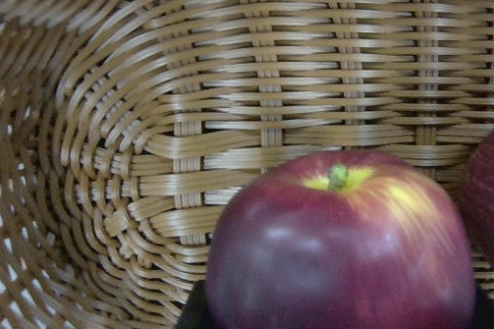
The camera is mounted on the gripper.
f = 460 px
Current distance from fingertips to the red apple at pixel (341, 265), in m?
0.050 m

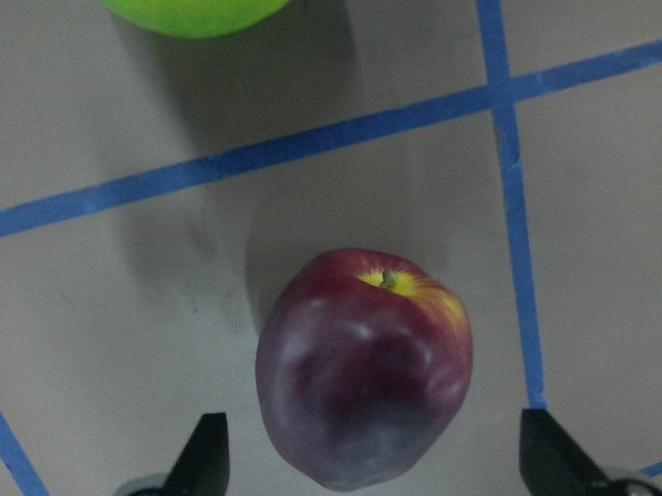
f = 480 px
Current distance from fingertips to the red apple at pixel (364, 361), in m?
0.027 m

